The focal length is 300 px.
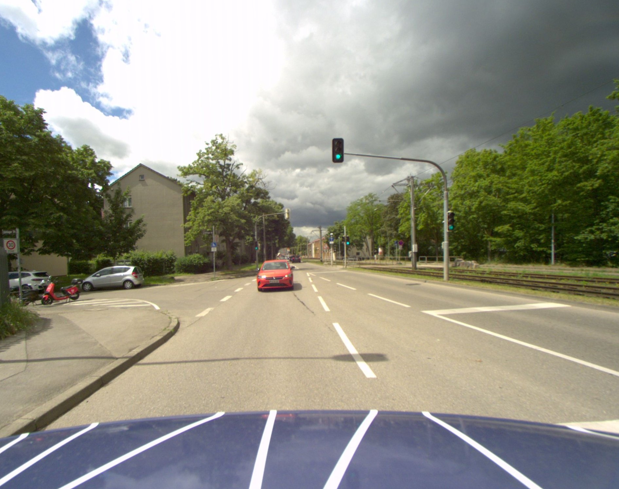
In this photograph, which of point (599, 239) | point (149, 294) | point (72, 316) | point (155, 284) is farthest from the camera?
point (599, 239)

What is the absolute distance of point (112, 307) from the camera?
1171 cm

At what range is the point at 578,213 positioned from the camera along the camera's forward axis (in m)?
24.7

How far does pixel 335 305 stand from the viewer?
10.3 m

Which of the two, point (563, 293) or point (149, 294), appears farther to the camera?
point (149, 294)

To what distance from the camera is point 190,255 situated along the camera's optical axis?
98.7 ft

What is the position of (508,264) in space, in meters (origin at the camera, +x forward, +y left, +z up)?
(31.55, -18.96, -2.03)

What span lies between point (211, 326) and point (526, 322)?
7.40 metres

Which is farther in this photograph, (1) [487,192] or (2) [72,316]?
(1) [487,192]

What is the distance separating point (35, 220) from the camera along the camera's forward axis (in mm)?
17585

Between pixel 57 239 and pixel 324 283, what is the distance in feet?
62.5

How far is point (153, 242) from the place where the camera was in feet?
103

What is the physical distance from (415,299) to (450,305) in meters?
1.67

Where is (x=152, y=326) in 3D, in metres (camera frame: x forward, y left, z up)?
(6.88, 3.95, -2.05)

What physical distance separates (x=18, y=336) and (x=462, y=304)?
459 inches

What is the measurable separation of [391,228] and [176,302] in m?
46.6

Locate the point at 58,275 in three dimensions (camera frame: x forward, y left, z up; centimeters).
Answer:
(3185, 3003, -367)

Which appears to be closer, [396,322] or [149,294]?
[396,322]

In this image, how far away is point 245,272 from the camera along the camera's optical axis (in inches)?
1127

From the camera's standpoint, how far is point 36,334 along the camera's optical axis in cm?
594

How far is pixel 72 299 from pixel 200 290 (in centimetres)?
629

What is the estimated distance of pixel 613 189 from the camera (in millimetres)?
26730

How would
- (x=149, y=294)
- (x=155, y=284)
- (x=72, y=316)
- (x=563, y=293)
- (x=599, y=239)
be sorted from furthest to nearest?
(x=599, y=239)
(x=155, y=284)
(x=149, y=294)
(x=563, y=293)
(x=72, y=316)
